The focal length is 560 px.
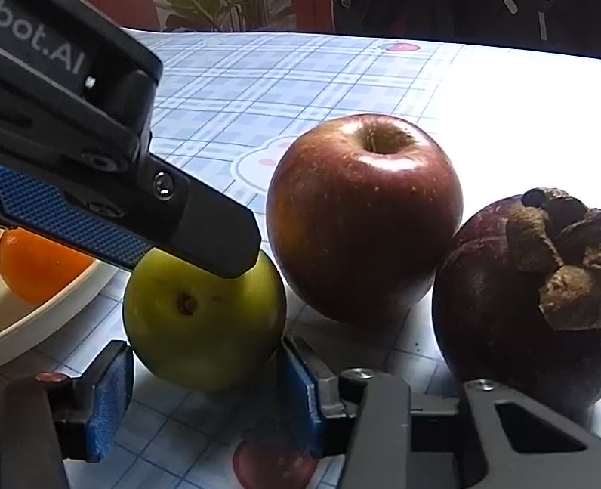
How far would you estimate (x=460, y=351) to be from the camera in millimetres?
134

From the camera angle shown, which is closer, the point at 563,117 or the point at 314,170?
the point at 314,170

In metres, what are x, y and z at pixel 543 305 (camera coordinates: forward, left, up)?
(0.115, -0.053, -0.014)

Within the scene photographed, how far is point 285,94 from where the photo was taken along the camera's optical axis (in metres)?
0.335

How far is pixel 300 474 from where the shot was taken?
145 mm

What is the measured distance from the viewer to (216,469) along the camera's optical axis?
0.484 feet

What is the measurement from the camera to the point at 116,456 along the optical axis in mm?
153

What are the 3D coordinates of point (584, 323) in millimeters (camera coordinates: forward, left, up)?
(112, -63, -18)

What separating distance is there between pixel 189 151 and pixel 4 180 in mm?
163

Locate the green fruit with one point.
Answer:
(202, 317)

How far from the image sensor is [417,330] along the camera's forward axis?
17.9cm

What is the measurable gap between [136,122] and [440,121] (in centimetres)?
22.6

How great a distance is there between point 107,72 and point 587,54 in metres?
0.928

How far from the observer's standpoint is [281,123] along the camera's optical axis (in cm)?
30.4

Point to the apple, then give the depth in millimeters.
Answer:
(365,215), 151 millimeters

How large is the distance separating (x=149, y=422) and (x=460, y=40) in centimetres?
106.3

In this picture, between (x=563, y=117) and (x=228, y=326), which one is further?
(x=563, y=117)

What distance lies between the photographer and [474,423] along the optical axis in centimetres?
8.2

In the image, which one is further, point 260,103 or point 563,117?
point 260,103
